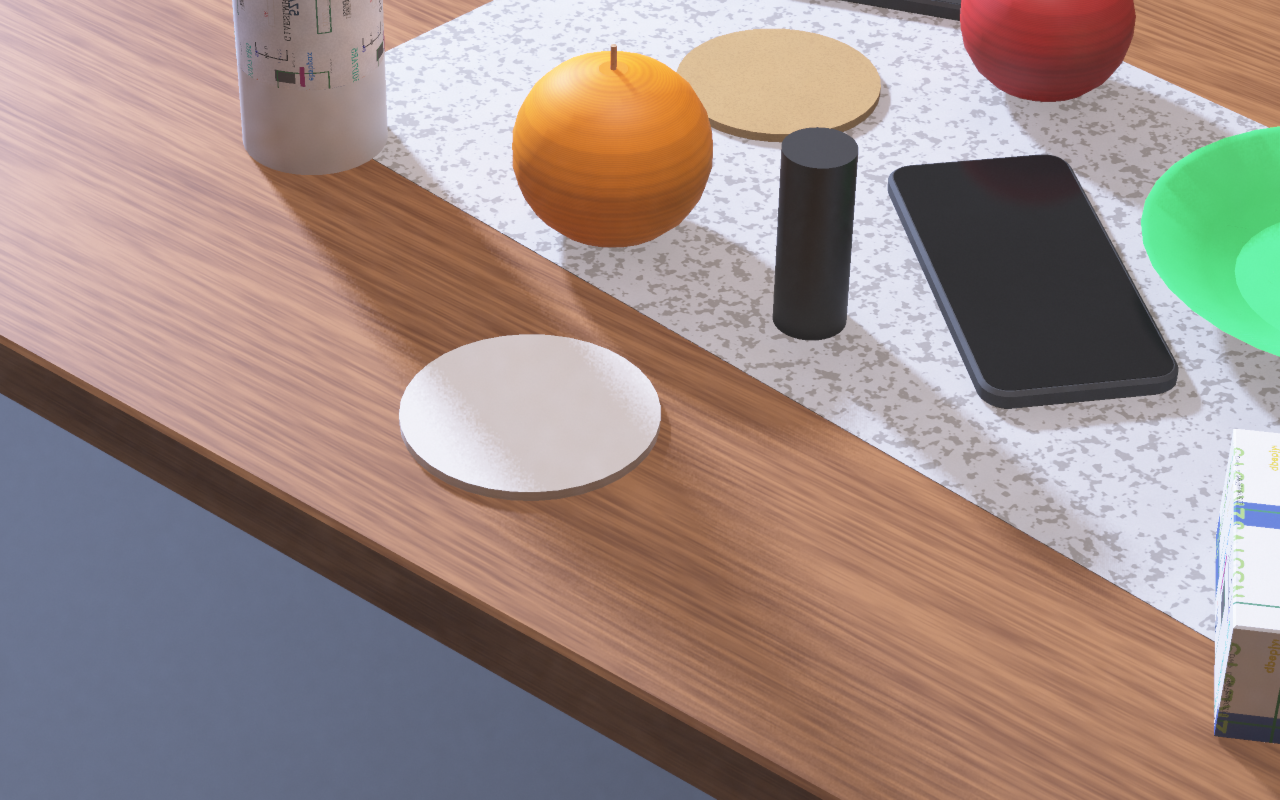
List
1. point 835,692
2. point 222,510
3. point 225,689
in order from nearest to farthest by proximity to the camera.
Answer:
point 835,692 → point 222,510 → point 225,689

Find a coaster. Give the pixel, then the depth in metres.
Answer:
[781,83], 1.290 metres

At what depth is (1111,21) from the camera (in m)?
1.251

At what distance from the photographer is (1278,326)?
1.153 meters

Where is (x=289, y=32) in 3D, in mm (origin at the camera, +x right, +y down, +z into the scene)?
(-138, -145, 1194)

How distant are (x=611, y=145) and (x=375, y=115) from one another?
13.3 cm

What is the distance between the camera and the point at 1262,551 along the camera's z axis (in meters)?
0.977

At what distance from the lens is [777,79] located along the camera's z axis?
50.88 inches

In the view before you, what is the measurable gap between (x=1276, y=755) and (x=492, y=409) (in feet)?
1.017

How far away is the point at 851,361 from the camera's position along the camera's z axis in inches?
44.77

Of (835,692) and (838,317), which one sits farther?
(838,317)

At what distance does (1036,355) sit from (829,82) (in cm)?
21.2

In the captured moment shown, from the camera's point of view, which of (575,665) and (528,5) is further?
(528,5)

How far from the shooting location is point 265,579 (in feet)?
6.718

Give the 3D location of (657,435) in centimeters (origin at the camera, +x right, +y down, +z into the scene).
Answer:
(0.6, 1.3, 109.8)

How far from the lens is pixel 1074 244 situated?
3.897ft

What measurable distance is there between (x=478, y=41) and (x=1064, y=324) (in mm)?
318

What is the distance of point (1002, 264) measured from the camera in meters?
1.176
